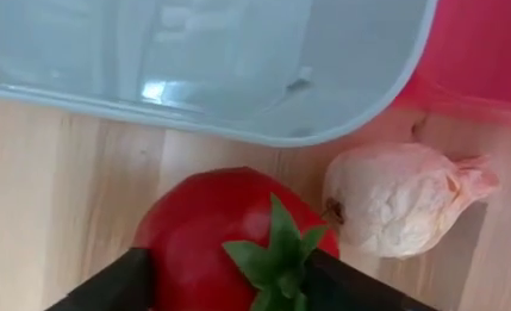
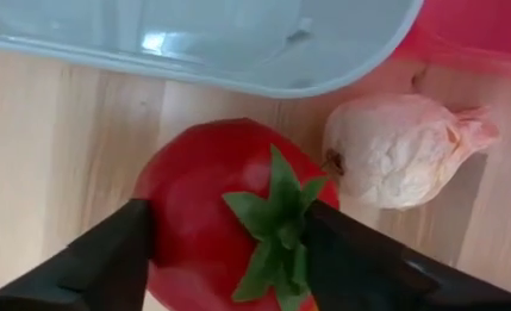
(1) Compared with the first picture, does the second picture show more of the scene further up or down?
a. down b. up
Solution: a. down
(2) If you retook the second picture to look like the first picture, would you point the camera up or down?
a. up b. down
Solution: a. up
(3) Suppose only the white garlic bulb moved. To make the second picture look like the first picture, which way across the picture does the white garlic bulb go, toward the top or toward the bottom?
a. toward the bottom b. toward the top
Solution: a. toward the bottom
